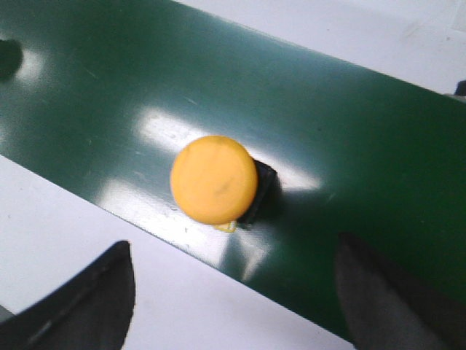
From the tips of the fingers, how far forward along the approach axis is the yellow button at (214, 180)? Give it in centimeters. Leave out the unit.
4.3
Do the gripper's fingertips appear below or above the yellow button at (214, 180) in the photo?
below
